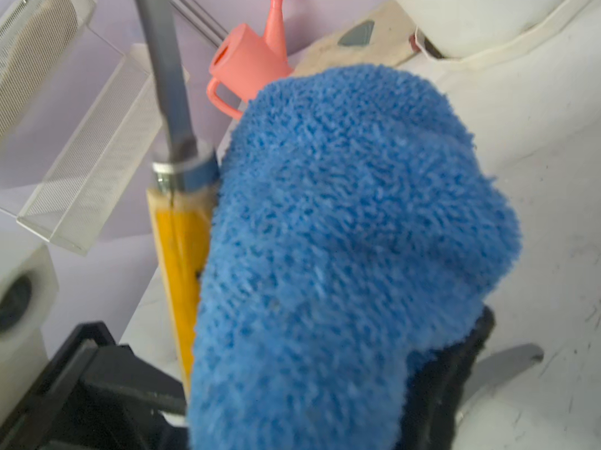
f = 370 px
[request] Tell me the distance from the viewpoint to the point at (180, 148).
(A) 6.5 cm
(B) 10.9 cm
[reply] A
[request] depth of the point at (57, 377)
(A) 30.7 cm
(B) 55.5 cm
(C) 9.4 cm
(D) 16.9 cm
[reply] D
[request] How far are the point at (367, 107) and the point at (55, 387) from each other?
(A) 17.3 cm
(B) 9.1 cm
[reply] A
